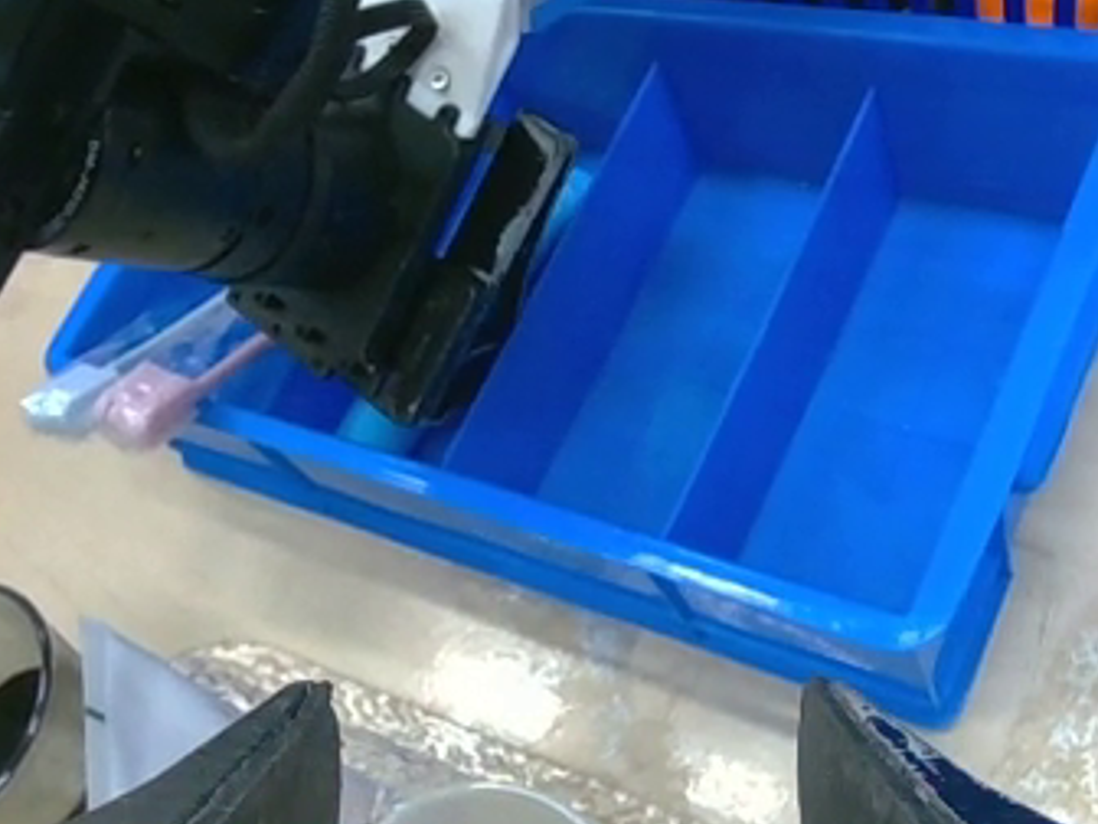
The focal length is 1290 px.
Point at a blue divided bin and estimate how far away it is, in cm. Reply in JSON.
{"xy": [769, 416], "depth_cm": 41.6}
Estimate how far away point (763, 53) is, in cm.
42.5
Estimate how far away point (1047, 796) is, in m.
0.369
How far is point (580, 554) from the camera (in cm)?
37.1
